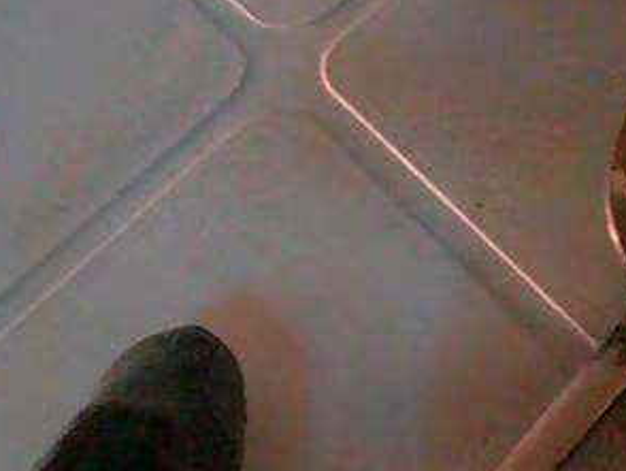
Which of the spot at pixel <28, 35> and the spot at pixel <433, 241> is at the front, depth-wise?
=> spot at pixel <433, 241>
nearer the camera? the spot at pixel <45, 214> or the spot at pixel <5, 15>
=> spot at pixel <45, 214>
Is the spot at pixel <126, 386> less than 70 mm out from the lens? Return a boolean.
=> false
What's the range from the camera to the spot at pixel <584, 137>? In mm, please. Roughly is fine. Digits only.
=> 116
I'm wondering how far the spot at pixel <45, 214> is from the spot at pixel <433, 241>. In mm, please. Roughly is fine. Digits only.
=> 54
